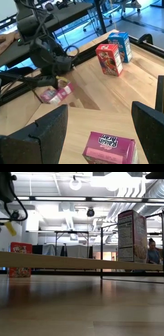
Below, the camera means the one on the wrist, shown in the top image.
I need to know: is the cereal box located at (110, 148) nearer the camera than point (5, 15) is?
yep

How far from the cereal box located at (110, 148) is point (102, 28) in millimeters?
2890mm

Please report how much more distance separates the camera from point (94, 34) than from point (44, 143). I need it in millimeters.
3003mm

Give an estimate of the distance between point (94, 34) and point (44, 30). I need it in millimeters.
2769mm

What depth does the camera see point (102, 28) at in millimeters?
2847mm

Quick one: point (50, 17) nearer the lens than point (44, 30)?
nope

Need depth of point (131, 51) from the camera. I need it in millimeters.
626mm

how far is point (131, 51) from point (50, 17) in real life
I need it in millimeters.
717mm

